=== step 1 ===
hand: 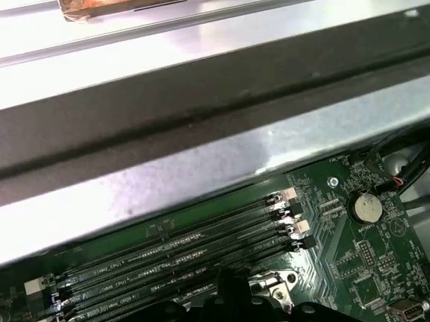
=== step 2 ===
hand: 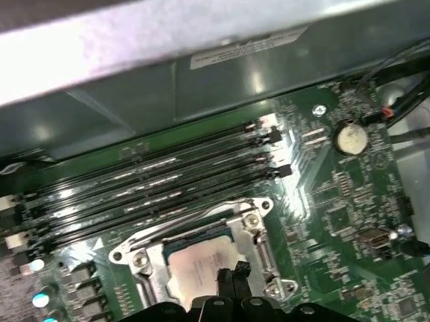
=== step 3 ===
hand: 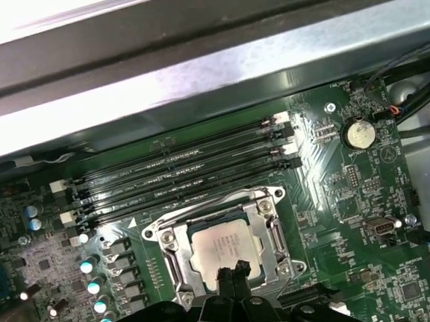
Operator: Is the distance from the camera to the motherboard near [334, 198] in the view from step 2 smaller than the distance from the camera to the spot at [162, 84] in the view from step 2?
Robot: no
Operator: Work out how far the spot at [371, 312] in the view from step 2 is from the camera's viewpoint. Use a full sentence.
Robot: Relative to the camera, the spot at [371, 312] in the view from step 2 sits at a depth of 198 mm.
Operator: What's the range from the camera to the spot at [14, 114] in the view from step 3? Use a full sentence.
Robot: From where the picture was taken, the spot at [14, 114] in the view from step 3 is about 53 mm away.
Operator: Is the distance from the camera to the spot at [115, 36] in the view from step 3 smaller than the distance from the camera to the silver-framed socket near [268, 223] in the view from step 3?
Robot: yes
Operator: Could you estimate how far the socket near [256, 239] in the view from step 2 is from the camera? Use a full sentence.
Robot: The estimated depth of the socket near [256, 239] in the view from step 2 from the camera is 181 mm.
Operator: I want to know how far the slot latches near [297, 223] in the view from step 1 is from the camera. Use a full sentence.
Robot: The depth of the slot latches near [297, 223] in the view from step 1 is 176 mm.
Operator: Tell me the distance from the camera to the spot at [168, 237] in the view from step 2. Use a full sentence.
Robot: Looking through the camera, the spot at [168, 237] in the view from step 2 is about 176 mm away.
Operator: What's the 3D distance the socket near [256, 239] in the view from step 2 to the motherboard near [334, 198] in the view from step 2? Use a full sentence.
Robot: The distance from the socket near [256, 239] in the view from step 2 to the motherboard near [334, 198] in the view from step 2 is 61 mm.
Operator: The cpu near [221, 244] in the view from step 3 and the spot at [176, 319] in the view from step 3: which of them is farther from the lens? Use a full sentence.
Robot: Between the spot at [176, 319] in the view from step 3 and the cpu near [221, 244] in the view from step 3, the one that lies farther from the camera is the cpu near [221, 244] in the view from step 3.
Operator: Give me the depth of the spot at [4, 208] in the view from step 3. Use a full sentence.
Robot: From the lens, the spot at [4, 208] in the view from step 3 is about 201 mm away.
